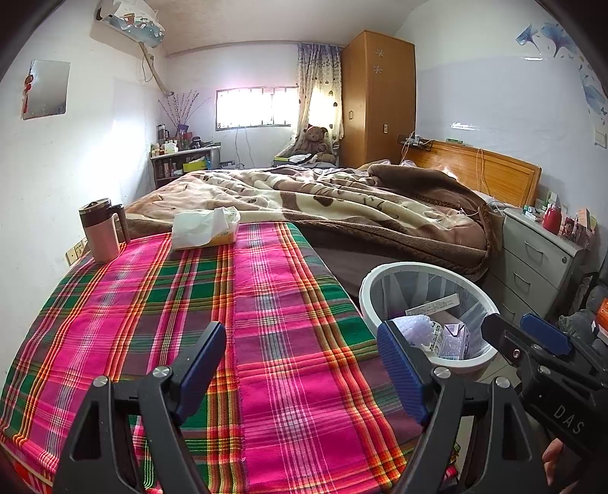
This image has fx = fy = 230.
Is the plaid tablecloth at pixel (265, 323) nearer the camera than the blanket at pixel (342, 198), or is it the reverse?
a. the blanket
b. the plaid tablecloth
b
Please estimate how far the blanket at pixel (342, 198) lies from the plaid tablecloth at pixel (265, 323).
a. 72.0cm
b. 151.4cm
a
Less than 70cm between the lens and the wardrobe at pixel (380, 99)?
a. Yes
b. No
b
